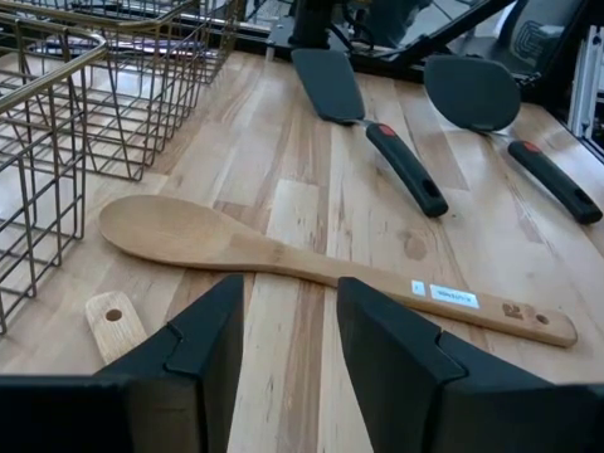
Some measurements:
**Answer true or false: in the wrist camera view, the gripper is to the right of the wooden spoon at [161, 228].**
true

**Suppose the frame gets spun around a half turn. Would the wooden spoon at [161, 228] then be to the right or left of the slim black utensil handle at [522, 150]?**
right

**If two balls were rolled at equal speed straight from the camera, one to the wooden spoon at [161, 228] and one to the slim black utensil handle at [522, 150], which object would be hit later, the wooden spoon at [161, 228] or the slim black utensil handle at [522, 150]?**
the slim black utensil handle

